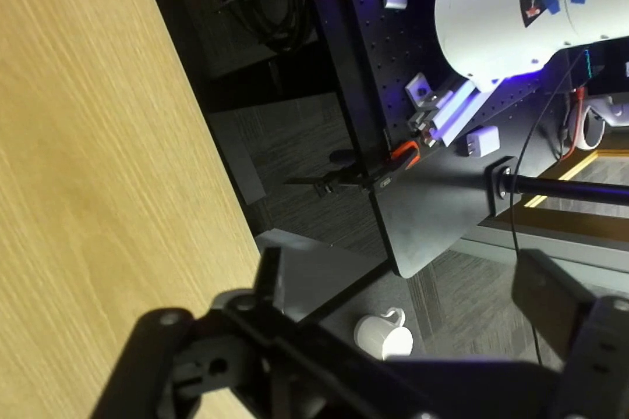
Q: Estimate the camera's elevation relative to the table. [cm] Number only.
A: 42.5
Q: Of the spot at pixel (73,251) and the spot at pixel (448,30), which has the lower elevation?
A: spot at pixel (73,251)
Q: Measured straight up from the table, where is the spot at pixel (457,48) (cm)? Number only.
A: 7.2
